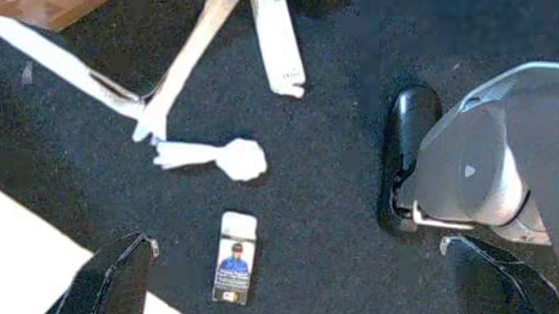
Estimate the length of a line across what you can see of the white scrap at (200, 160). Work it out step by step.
Actual size ≈ 14.4 cm
Edge pixels: (154, 160), (265, 160)
Size in pixels = 265 − 154 = 111 px
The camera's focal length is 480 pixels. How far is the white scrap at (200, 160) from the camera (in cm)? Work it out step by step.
Depth = focal length × actual size ÷ size in pixels = 480 × 14.4 ÷ 111 = 62.3 cm
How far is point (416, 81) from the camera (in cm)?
61.7
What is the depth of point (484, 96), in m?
0.297
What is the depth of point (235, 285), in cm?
65.0
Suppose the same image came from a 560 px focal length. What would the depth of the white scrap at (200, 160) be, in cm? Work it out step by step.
Depth = focal length × actual size ÷ size in pixels = 560 × 14.4 ÷ 111 = 72.6 cm
